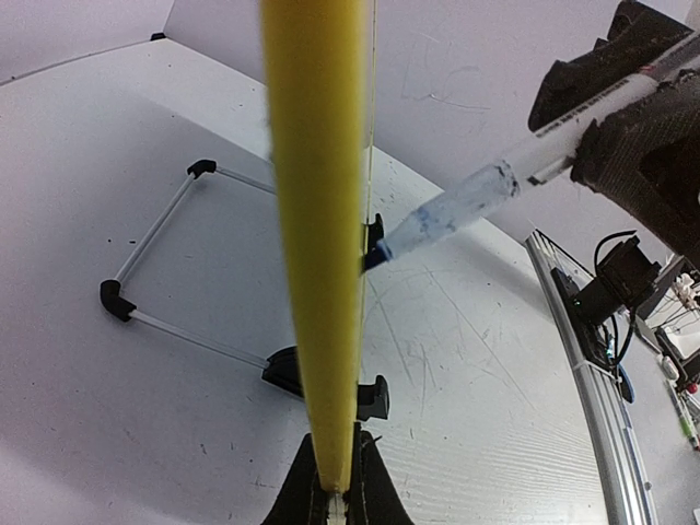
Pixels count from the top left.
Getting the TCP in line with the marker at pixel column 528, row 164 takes 3.8 cm to the right and 7.5 cm up.
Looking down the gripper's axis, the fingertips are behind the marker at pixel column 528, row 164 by 0.8 cm.
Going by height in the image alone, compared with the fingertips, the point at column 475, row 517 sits lower.
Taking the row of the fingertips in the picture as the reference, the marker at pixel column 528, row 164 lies above it.
